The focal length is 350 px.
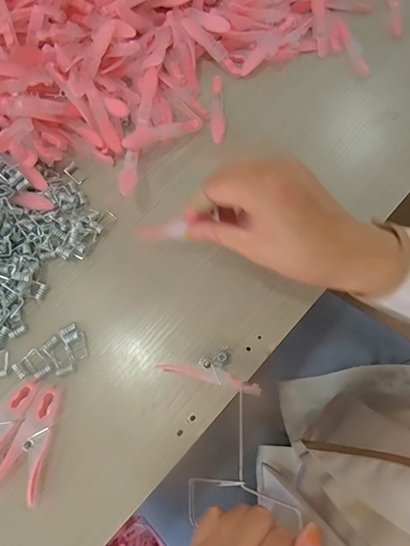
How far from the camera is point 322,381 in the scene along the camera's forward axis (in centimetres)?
46.5

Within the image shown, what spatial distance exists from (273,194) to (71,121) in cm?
24.8

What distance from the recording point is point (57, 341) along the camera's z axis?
29.8 centimetres

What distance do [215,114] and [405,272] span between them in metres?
0.238

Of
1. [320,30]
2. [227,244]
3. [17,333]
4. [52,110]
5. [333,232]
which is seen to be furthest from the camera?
[320,30]

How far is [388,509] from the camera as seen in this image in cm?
22.7

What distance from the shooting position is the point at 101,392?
287 mm

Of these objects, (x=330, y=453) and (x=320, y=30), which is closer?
(x=330, y=453)

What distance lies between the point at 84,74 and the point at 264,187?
9.77 inches

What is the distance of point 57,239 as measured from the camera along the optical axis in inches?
12.66

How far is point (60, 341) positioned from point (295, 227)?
0.687ft

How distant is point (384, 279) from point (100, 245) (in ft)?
0.770

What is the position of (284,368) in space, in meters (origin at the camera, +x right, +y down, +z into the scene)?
(0.108, 0.129, 0.482)

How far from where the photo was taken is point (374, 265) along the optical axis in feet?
0.755

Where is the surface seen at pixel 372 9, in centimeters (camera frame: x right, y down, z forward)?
(19.5, -30.8, 40.3)

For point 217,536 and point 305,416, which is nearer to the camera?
point 217,536

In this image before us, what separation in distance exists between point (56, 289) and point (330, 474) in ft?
0.902

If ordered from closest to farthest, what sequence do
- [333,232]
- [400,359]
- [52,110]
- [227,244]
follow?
1. [333,232]
2. [227,244]
3. [52,110]
4. [400,359]

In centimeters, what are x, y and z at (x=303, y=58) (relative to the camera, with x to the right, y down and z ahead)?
(10.9, -23.5, 38.2)

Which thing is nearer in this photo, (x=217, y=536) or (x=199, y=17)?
(x=217, y=536)

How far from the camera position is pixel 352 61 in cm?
37.8

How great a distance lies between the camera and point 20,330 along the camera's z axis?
29.8 centimetres

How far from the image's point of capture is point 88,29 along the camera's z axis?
14.12 inches
